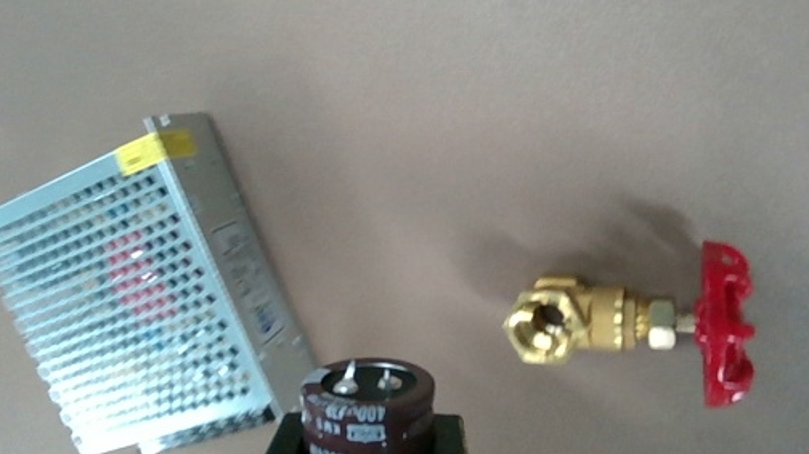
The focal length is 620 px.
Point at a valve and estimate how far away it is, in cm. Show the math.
Pixel: (562, 316)
Endpoints: (537, 282), (754, 334)
Apparent size = sqrt((754 - 537)^2 + (334 - 282)^2) = 223 px
True size ≈ 7.0 cm
Distance from the camera = focal length * true size / apparent size = 620 * 7.0 / 223 = 19.5 cm
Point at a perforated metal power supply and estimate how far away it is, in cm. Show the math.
Pixel: (132, 273)
Endpoints: (84, 166), (217, 433)
Apparent size = sqrt((217 - 84)^2 + (433 - 166)^2) = 298 px
True size ≈ 12.4 cm
Distance from the camera = focal length * true size / apparent size = 620 * 12.4 / 298 = 25.8 cm
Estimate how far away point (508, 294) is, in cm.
23.9
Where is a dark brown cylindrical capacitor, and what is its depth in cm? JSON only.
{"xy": [366, 406], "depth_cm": 13.0}
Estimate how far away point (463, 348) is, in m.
0.249
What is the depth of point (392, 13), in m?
0.225
